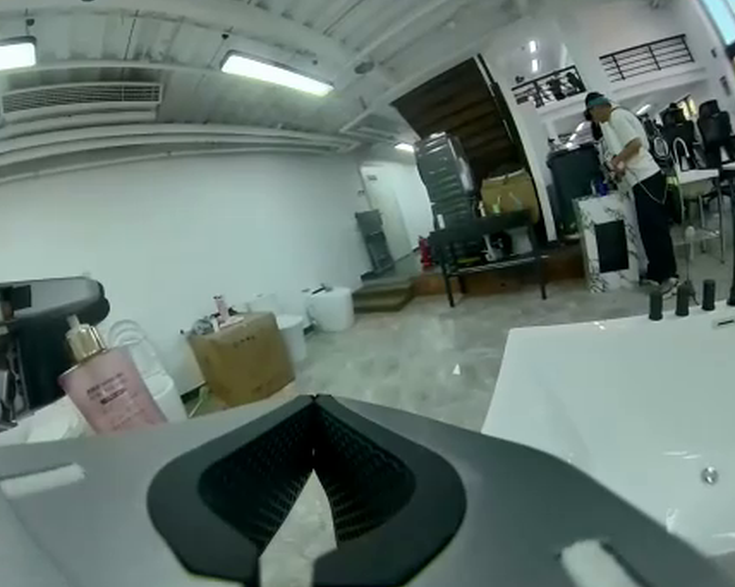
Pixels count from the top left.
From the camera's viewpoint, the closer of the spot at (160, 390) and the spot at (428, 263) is the spot at (160, 390).
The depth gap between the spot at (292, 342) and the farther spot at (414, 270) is 1.6 metres.
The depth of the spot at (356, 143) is 3.8 metres.
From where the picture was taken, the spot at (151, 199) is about 1.8 metres away.
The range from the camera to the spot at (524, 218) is 2.1 metres.
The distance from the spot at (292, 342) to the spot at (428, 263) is 2.2 metres.
